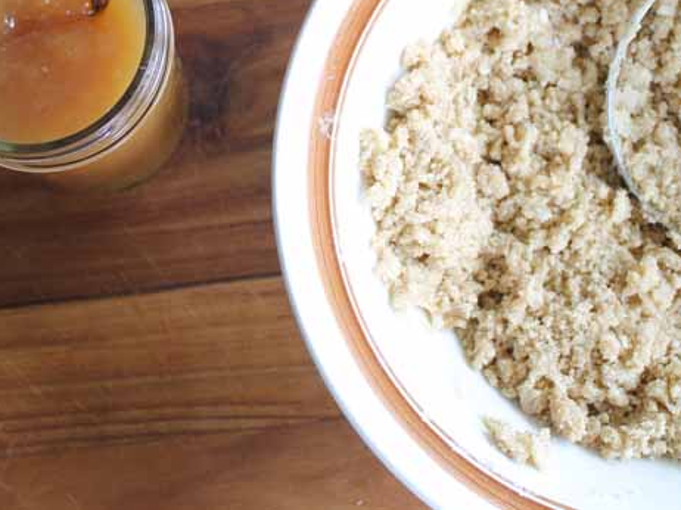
Quick sanity check: the crumb @ (519,442) more than 10 inches out from the camera? Reply YES or NO.
Answer: YES
If I'm looking through this camera, how far away is the glass jar (inches)?
Answer: 16.5 inches
What distance is the jar rim @ (103,123) from the camera at (inches)?
Answer: 16.1 inches
Estimate the camera's range to the spot at (593,398). Report lengths in inches.
Answer: 16.5 inches
Checking: how far is the spot at (152,218) from my camera right now (inches)?
Answer: 18.5 inches
